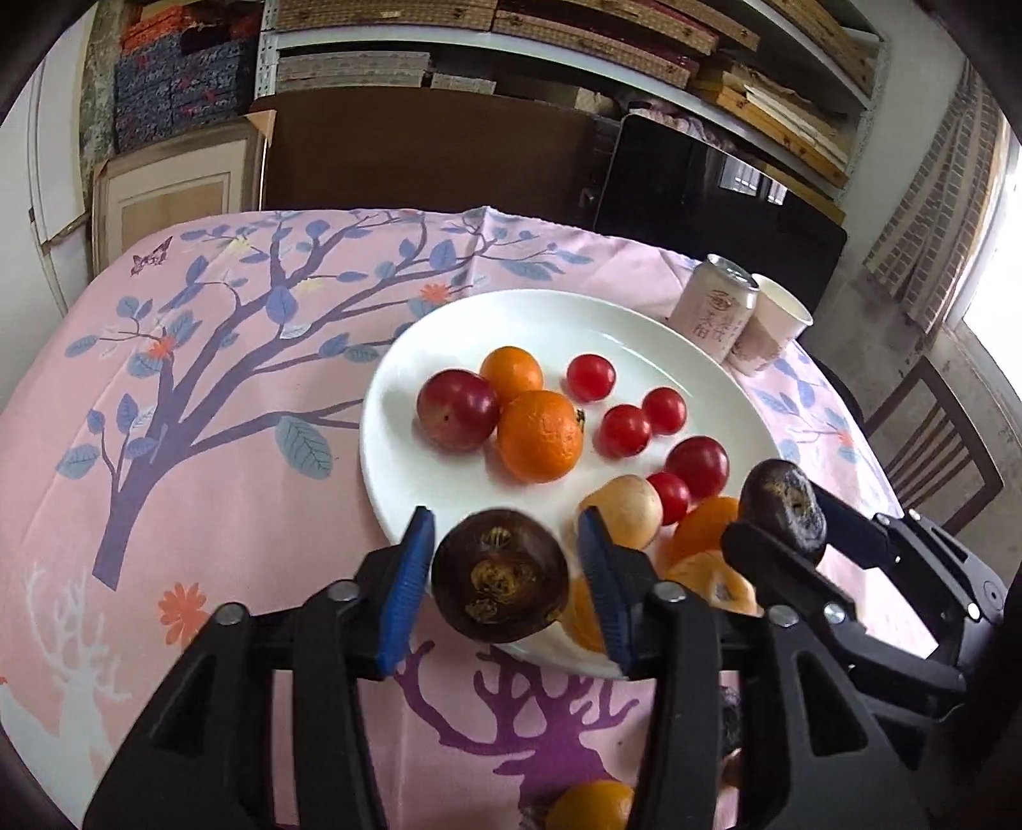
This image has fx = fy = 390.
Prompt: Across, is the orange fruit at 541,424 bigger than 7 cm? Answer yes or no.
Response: no

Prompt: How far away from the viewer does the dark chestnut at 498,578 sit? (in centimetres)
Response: 9.9 cm

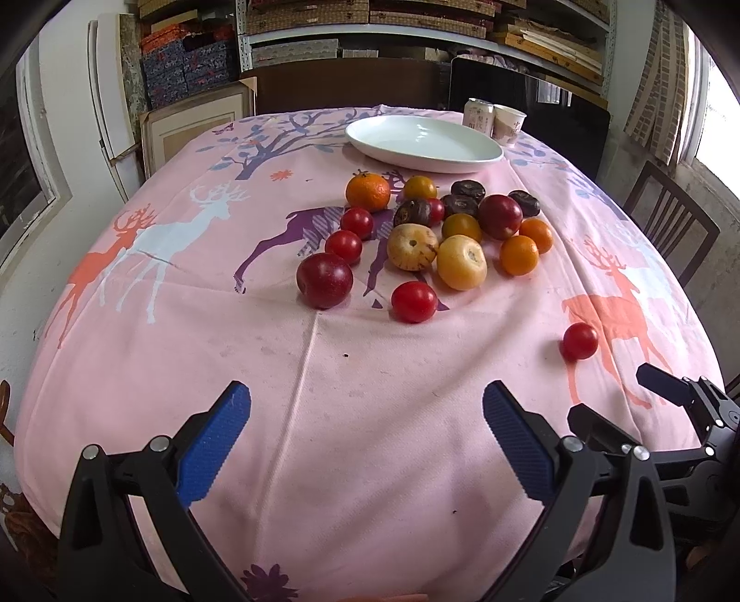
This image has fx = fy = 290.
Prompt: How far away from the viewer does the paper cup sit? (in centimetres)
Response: 43.4 cm

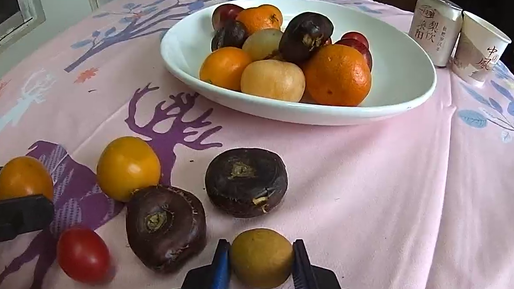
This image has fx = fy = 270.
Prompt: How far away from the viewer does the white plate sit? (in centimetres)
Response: 20.5 cm

